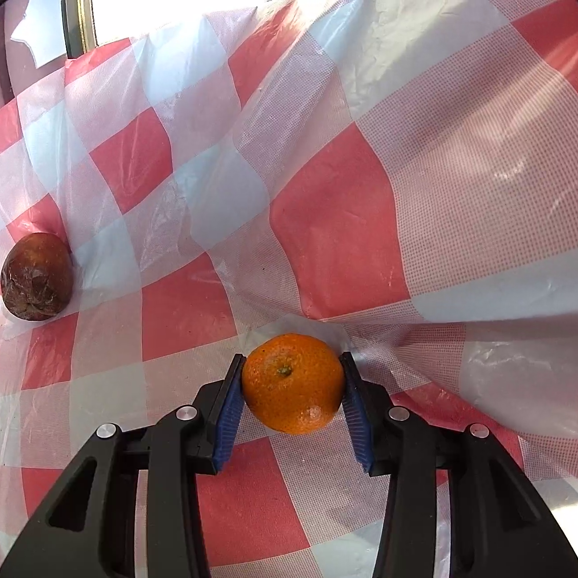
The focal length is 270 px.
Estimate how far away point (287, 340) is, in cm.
10.8
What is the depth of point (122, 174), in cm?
14.4
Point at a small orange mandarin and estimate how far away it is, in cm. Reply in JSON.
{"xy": [293, 383], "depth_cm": 9.3}
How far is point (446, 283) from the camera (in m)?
0.056
